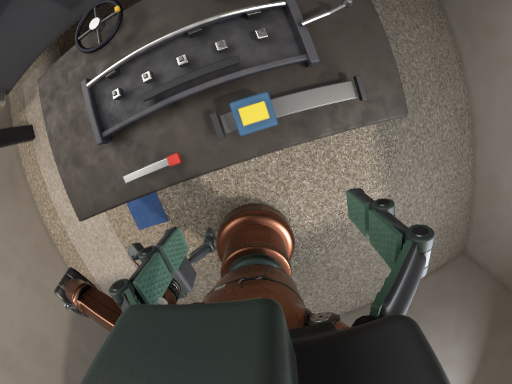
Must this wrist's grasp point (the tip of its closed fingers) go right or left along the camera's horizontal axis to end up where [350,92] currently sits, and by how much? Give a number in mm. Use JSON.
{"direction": "right", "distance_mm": 240}

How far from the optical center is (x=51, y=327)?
1.09 meters

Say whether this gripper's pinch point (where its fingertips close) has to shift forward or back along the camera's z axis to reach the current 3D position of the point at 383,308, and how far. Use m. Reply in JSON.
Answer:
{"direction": "back", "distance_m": 0.112}

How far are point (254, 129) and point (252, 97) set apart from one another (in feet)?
0.24

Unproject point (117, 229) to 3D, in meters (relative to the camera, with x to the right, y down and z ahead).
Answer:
(-1.129, 0.306, 1.501)

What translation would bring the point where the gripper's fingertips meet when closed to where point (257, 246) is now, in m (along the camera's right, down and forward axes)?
(0.002, 0.241, 0.863)

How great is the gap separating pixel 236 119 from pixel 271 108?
0.08m

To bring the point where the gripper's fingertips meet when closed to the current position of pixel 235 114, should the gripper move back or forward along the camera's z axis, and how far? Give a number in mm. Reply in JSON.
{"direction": "forward", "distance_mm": 283}

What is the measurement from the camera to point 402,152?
53.82 inches

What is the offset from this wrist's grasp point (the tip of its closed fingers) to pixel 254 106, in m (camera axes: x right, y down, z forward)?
(-0.009, -0.209, 0.273)

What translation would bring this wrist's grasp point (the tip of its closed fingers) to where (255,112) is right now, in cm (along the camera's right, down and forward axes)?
(-0.7, -19.7, 27.7)

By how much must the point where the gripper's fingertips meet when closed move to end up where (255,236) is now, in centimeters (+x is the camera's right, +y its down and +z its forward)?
(-0.8, 21.0, 95.9)

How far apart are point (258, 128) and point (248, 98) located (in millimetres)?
71

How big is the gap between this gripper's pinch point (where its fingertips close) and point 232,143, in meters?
0.42

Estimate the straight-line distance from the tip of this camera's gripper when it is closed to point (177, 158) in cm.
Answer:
44.5

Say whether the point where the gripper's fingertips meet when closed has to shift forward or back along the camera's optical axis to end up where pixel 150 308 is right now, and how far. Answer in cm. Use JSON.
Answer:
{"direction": "back", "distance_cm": 13.8}

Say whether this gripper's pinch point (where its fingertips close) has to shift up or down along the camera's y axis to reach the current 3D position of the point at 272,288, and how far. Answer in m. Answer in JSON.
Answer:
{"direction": "down", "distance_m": 0.278}

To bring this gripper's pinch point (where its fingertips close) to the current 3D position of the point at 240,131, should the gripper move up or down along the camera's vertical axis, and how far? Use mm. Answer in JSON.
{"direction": "up", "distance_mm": 158}

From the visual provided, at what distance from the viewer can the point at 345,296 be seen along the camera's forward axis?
1767mm

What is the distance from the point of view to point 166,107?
0.52 metres
